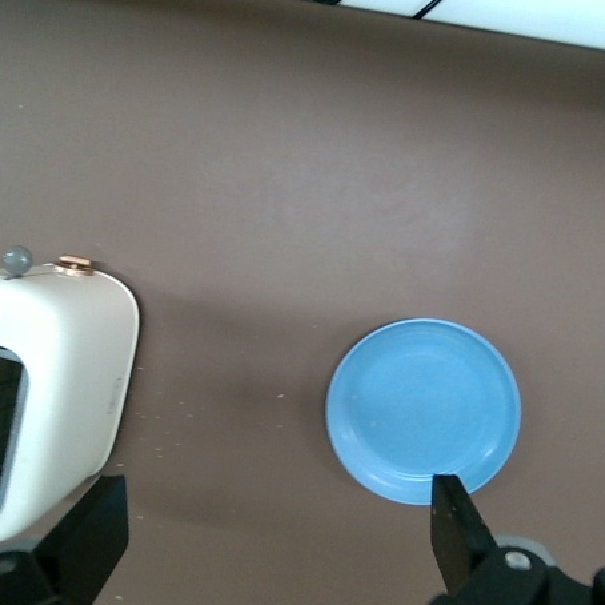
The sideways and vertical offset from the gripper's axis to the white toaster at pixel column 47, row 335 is 20 centimetres left and 1 centimetre up.
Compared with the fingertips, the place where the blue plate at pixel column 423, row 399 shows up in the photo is higher.
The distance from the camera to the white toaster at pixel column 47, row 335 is 40 centimetres.
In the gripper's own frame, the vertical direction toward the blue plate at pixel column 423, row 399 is down.
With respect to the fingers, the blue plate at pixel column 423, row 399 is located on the right.
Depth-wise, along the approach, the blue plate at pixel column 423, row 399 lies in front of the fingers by 38 centimetres.
